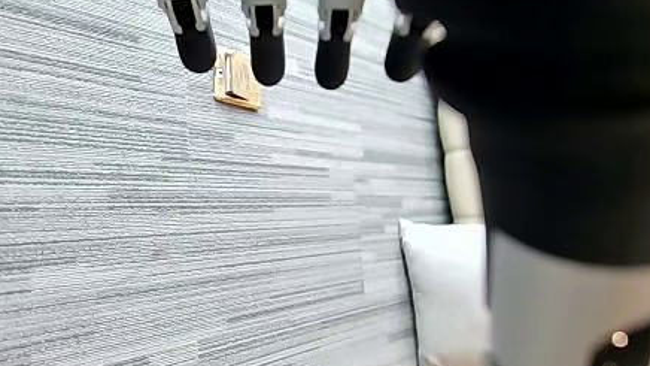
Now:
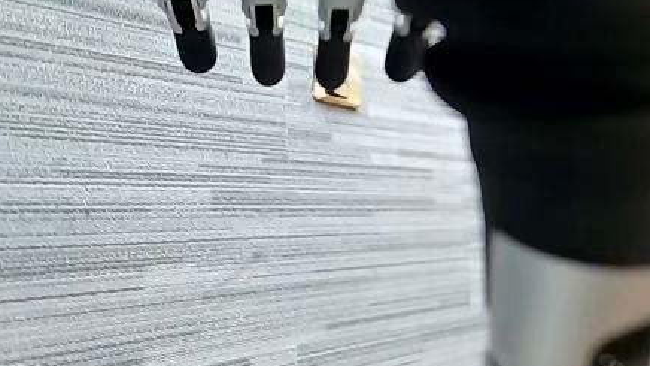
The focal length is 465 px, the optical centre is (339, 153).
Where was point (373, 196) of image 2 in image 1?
[273, 193]
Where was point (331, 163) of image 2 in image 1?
[231, 162]
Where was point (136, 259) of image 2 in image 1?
[22, 260]
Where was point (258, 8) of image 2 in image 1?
on the gripper
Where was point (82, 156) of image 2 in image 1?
out of view
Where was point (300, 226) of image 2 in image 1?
[200, 223]
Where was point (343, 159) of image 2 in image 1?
[243, 157]
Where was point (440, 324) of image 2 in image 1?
[338, 313]
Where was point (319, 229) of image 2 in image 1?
[220, 226]
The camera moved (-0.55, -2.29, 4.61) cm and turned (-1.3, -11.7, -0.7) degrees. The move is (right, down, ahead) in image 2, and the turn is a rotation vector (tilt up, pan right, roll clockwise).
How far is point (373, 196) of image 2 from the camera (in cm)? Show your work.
In image 1: (273, 193)
Lens distortion: small
Without the rotation = (273, 193) rotated by (1.3, 11.7, 0.7) degrees = (368, 182)
Parallax in y = 182 - 196 = -14 px
Pixels from centre = 182 - 153 = 29 px
Depth = (focal length * move down - pixels from centre * move ahead) / parallax = (465 * (-2.29) - 29 * 4.61) / (-14) = (-1064.85 - 133.69) / (-14) = -1198.54 / (-14) = 85.6 cm
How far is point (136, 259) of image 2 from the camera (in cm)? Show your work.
In image 1: (22, 260)
Lens distortion: small
Without the rotation = (22, 260) rotated by (1.3, 11.7, 0.7) degrees = (146, 235)
Parallax in y = 235 - 259 = -24 px
Pixels from centre = 235 - 153 = 82 px
Depth = (focal length * move down - pixels from centre * move ahead) / parallax = (465 * (-2.29) - 82 * 4.61) / (-24) = (-1064.85 - 378.02) / (-24) = -1442.87 / (-24) = 60.1 cm
